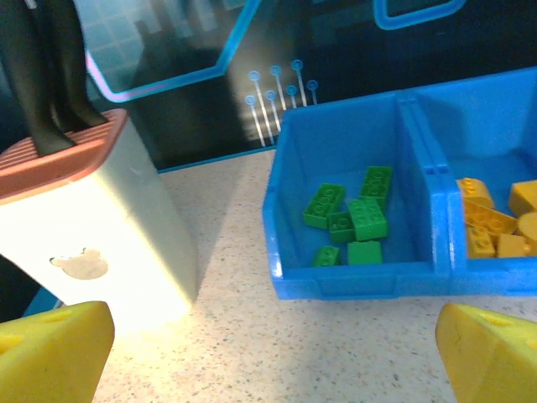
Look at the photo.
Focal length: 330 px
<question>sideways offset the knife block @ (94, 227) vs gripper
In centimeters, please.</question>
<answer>14.9 to the left</answer>
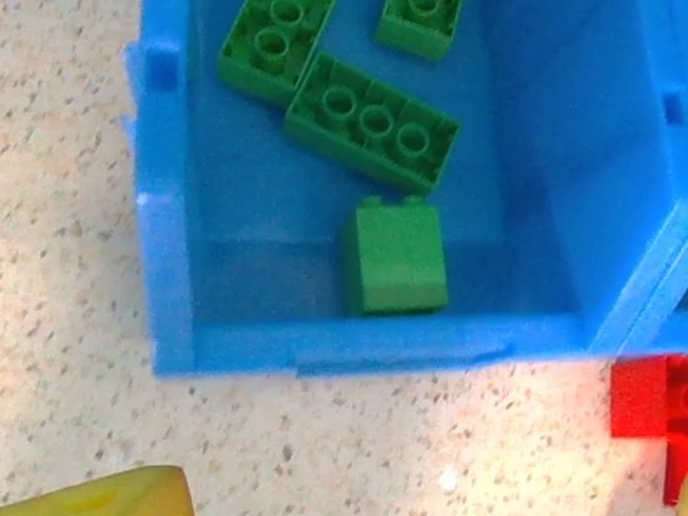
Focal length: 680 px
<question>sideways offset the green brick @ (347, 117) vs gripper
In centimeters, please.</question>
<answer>3.4 to the left</answer>
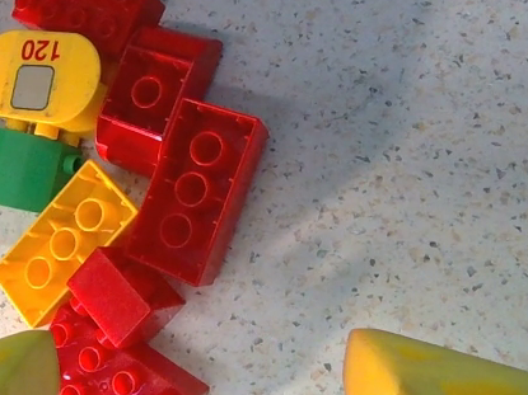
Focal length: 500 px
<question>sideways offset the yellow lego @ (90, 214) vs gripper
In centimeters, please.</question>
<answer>4.2 to the left</answer>
